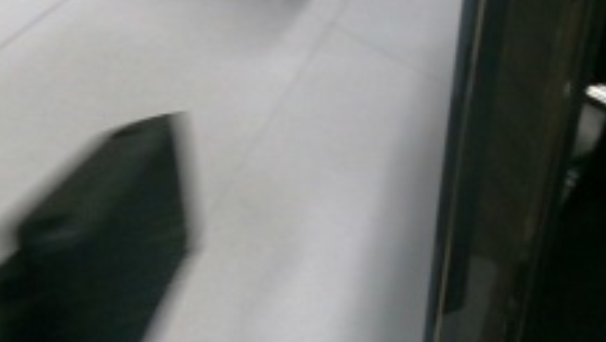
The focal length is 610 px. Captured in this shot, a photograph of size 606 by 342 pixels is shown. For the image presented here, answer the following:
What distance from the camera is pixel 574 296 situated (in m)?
0.238

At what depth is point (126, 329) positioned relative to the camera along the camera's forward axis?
0.083 meters

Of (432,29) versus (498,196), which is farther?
(432,29)

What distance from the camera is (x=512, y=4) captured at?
0.199ft

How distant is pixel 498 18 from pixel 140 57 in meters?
0.201

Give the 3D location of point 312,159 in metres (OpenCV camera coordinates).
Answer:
(0.005, -0.004, 0.235)

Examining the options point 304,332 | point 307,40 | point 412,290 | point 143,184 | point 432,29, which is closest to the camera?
point 143,184

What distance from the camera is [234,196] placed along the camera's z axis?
0.213m

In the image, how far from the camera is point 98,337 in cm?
7.8

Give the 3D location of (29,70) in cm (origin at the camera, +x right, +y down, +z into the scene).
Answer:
(-9.3, -3.4, 22.2)

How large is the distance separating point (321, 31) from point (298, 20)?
0.012 meters

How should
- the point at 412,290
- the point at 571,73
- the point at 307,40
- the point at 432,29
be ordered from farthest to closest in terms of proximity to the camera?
1. the point at 432,29
2. the point at 307,40
3. the point at 412,290
4. the point at 571,73

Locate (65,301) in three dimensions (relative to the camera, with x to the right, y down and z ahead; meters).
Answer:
(-0.027, 0.015, 0.073)

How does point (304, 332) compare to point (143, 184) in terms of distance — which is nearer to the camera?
point (143, 184)

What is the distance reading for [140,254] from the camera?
0.085 m

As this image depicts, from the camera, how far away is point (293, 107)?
0.251 metres

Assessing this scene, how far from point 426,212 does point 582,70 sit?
0.576 feet

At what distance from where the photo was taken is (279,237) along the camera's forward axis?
0.207m

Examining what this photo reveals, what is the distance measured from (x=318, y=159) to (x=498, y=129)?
170 millimetres

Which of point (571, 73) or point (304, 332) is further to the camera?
point (304, 332)

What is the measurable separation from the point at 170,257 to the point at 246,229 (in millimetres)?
113

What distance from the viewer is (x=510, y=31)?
2.43 inches
